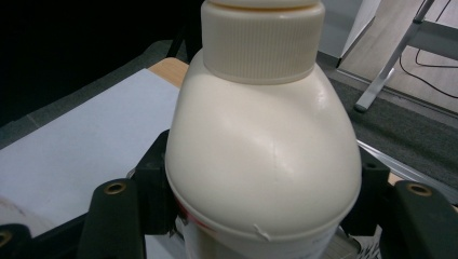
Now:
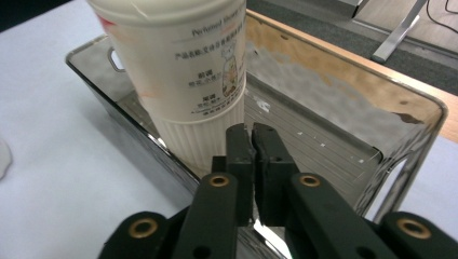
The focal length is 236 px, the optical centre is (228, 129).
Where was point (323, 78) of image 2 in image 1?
hidden
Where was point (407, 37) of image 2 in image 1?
[385, 86]
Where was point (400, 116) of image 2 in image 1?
hidden
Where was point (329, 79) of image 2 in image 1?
hidden
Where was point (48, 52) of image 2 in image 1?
[89, 143]
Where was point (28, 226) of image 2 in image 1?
out of view
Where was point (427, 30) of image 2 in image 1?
[401, 81]
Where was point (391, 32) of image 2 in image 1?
[371, 82]
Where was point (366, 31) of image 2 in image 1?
[349, 81]
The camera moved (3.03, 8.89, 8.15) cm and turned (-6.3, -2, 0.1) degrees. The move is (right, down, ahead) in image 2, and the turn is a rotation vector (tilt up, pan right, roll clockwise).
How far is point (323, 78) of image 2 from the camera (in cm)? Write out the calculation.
Same point in image 1: hidden, so can't triangulate
Estimated depth ~ 21.5 cm
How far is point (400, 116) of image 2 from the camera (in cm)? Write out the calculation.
Same point in image 1: hidden, so can't triangulate
Estimated depth ~ 18.9 cm
